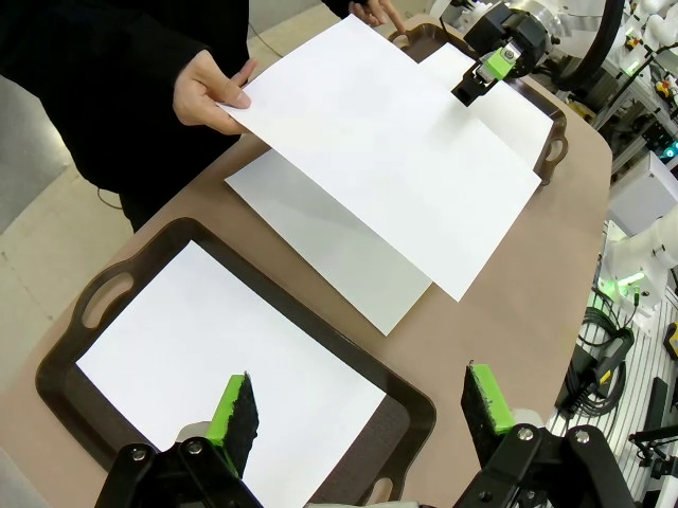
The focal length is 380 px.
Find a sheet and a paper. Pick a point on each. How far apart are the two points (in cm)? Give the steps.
Sheet: pixel (382, 285), depth ≈ 48.2 cm
Paper: pixel (196, 328), depth ≈ 40.6 cm
Difference across the image ≈ 22.0 cm
Depth difference = 48.2 − 40.6 = 7.6 cm
Total distance = √(difference across the image² + depth difference²) = √(22.0² + 7.6²) = 23.3 cm
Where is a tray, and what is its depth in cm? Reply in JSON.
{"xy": [382, 452], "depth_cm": 39.5}
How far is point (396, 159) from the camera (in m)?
0.355
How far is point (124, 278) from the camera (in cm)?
39.9
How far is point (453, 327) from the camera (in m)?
0.480
